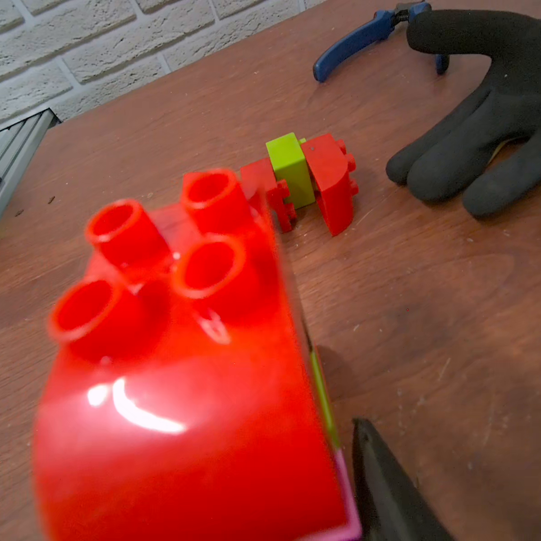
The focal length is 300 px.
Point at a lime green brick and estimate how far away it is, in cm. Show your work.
Pixel: (285, 151)
Edges: (280, 137), (303, 206)
Size in pixels = √((303 - 280)² + (206 - 137)²) = 73 px
True size ≈ 4.2 cm
Distance from the camera = focal length · true size / size in pixels = 300 · 4.2 / 73 = 17.3 cm
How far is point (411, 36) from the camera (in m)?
0.196
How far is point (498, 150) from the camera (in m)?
0.169
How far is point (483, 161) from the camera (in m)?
0.160
